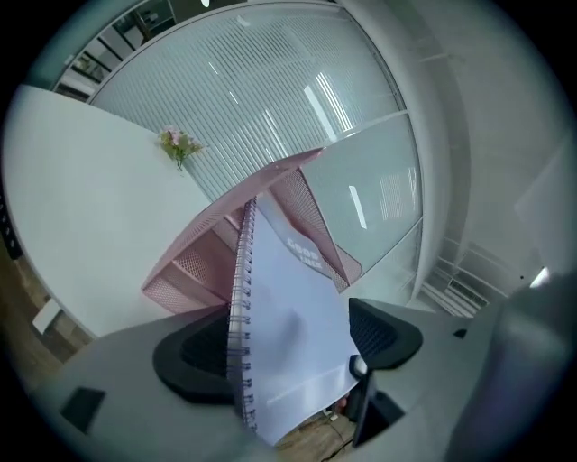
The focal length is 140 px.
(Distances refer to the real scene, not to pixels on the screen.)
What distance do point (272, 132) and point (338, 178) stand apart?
0.433 meters

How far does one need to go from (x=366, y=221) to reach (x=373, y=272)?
1.934 feet

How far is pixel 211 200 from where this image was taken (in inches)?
23.21

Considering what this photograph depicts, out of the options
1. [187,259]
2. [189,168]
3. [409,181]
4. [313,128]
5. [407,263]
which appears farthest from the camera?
[407,263]

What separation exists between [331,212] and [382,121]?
0.760 m

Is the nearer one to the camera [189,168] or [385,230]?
[189,168]

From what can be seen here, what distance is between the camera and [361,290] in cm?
121.8

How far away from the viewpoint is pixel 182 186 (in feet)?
1.318

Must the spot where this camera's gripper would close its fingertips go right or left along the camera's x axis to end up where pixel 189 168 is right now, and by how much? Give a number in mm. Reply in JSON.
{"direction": "left", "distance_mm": 457}

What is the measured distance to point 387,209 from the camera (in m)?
0.940

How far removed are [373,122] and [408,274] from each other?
198.6 cm

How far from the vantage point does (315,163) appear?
0.666 m

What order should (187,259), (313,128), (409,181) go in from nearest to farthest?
(187,259)
(313,128)
(409,181)

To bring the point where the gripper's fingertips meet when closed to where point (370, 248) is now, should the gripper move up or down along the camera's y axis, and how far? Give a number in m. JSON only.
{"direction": "down", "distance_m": 0.084}

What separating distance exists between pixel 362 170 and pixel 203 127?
0.902m

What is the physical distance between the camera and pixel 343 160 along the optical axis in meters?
0.701

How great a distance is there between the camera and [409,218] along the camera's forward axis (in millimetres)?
1090

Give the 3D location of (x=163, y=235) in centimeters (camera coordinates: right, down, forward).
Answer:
(-25.5, 0.6, 21.8)

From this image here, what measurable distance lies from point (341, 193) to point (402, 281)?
1.761 metres

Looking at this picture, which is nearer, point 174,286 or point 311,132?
point 174,286

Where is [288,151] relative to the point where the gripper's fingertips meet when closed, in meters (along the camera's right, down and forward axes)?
(-0.016, -0.450, 0.499)

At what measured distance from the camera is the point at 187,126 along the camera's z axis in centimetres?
43.3

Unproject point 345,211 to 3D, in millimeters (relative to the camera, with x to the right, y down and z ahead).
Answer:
(357, -131, 827)

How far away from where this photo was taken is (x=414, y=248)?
1.335 meters

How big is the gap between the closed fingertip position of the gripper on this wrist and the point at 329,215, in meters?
0.748

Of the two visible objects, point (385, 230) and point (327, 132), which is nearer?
point (327, 132)

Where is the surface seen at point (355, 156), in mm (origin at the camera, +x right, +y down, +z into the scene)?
(396, -455, 711)
